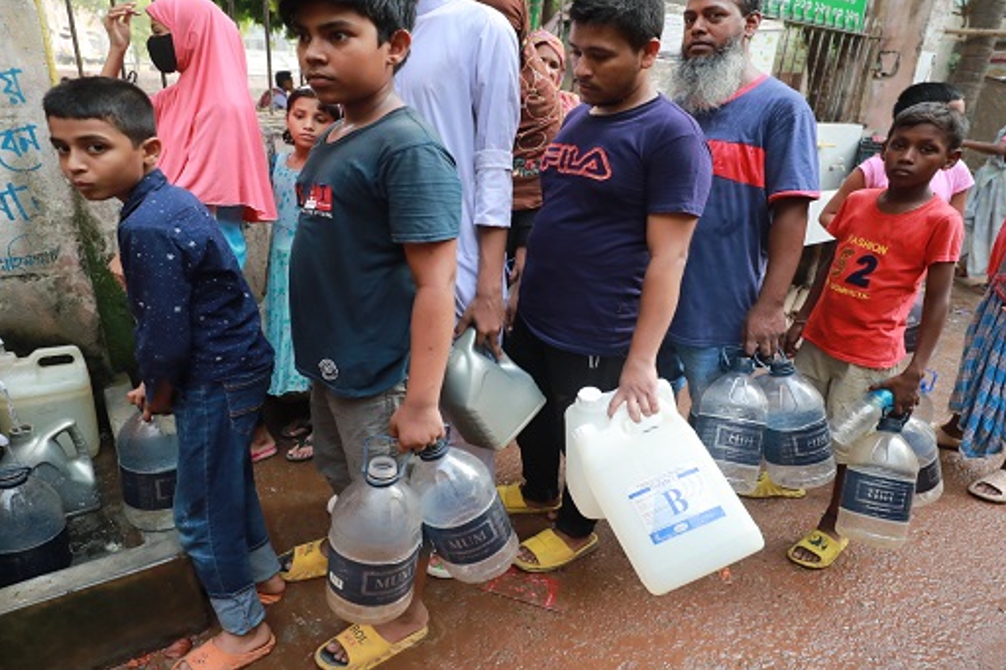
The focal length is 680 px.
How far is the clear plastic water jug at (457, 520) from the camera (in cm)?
179.6
